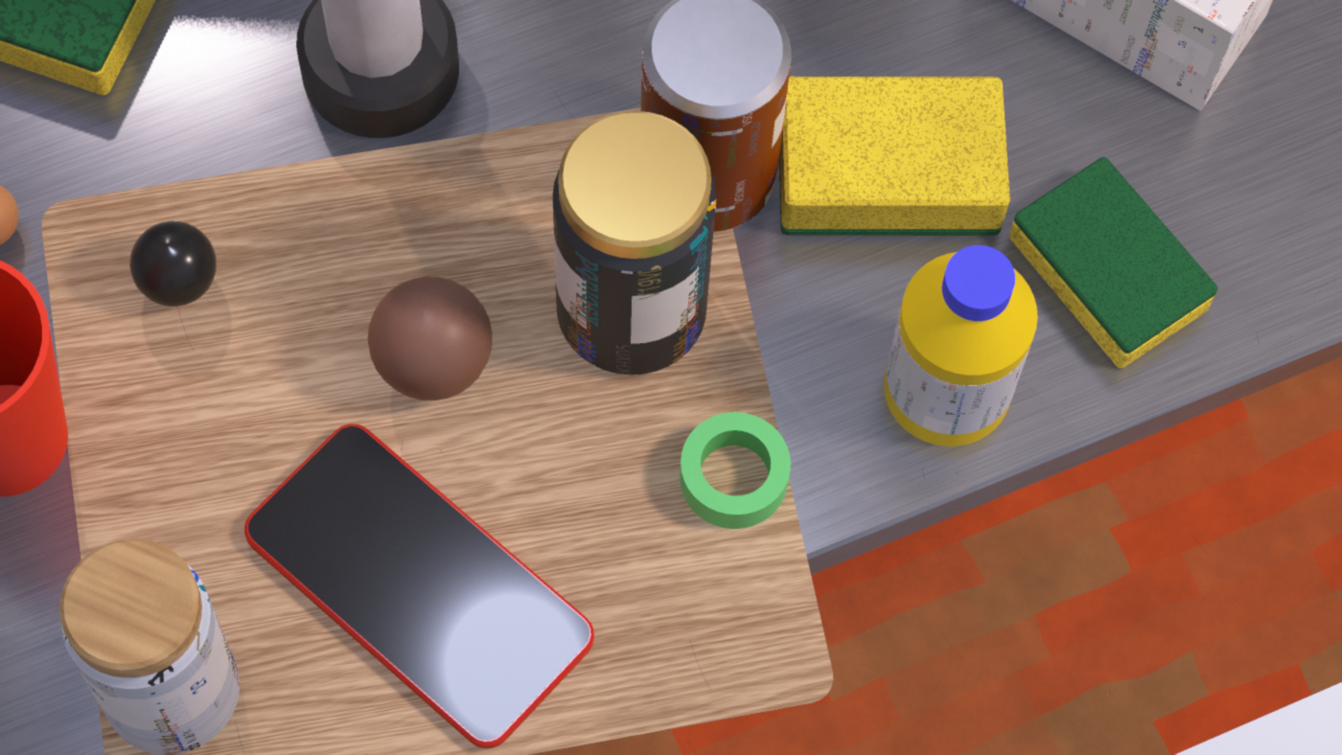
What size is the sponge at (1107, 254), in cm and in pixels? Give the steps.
True span ≈ 8.9 cm
Edge pixels: (1052, 189), (1173, 333)
Span in pixels = sqrt((1173 - 1052)^2 + (333 - 189)^2) = 188 px
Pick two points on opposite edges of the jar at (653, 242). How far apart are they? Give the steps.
True span ≈ 6.8 cm
Edge pixels: (554, 242), (711, 242)
Span in pixels = 711 - 554 = 157 px
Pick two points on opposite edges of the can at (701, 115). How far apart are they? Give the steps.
True span ≈ 5.8 cm
Edge pixels: (657, 114), (783, 117)
Span in pixels = sqrt((783 - 657)^2 + (117 - 114)^2) = 126 px
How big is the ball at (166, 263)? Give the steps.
True span ≈ 3.9 cm
Edge pixels: (129, 263), (216, 263)
Span in pixels = 216 - 129 = 87 px
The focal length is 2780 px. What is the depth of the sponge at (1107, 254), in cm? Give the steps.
Depth = focal length * true span / span in pixels = 2780 * 8.9 / 188 = 131.6 cm
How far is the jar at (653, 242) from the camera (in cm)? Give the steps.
Depth = focal length * true span / span in pixels = 2780 * 6.8 / 157 = 120.4 cm
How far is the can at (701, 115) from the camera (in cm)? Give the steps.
Depth = focal length * true span / span in pixels = 2780 * 5.8 / 126 = 128.0 cm
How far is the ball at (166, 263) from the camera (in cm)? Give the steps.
Depth = focal length * true span / span in pixels = 2780 * 3.9 / 87 = 124.6 cm
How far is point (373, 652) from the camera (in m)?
1.24
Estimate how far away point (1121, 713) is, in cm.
217.3
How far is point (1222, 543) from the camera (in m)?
2.23
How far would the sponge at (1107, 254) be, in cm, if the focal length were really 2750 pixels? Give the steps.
Depth = focal length * true span / span in pixels = 2750 * 8.9 / 188 = 130.2 cm
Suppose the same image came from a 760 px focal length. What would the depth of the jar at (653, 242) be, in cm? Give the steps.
Depth = focal length * true span / span in pixels = 760 * 6.8 / 157 = 32.9 cm
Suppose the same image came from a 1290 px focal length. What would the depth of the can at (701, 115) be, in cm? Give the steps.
Depth = focal length * true span / span in pixels = 1290 * 5.8 / 126 = 59.4 cm
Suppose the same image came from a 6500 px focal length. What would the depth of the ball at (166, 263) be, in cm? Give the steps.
Depth = focal length * true span / span in pixels = 6500 * 3.9 / 87 = 291.4 cm
